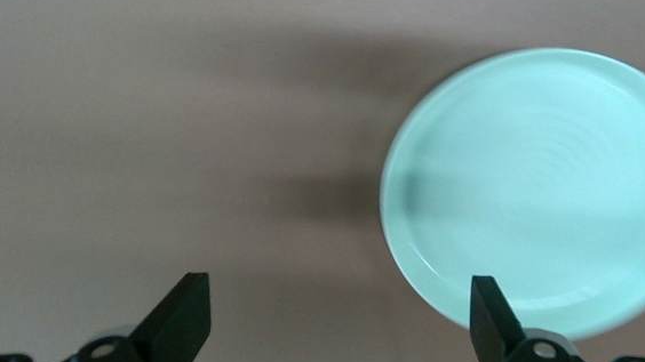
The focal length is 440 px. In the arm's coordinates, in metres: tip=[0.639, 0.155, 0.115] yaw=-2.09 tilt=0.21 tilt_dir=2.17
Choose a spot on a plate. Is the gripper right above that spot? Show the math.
Plate: at (550, 173)
Where the gripper would land: (370, 166)
Error right in the image ≈ 0.108 m
Error up in the image ≈ -0.002 m
Image right, in the arm's axes = (cos(yaw), sin(yaw)) = (cos(-2.09), sin(-2.09)) = (-0.496, -0.868)
Image up, in the arm's axes = (-sin(yaw), cos(yaw)) = (0.868, -0.496)
Move = error right · image right + error up · image up = 0.108 · (-0.496, -0.868) + (-0.002) · (0.868, -0.496) = (-0.055, -0.093) m
New position = tip + move = (0.639, 0.155) + (-0.055, -0.093) = (0.584, 0.062) m
Length of the move = √((-0.055)² + (-0.093)²) = 0.108 m
Lined up (within 0.02 m)? 0.108 ≥ 0.02, so no
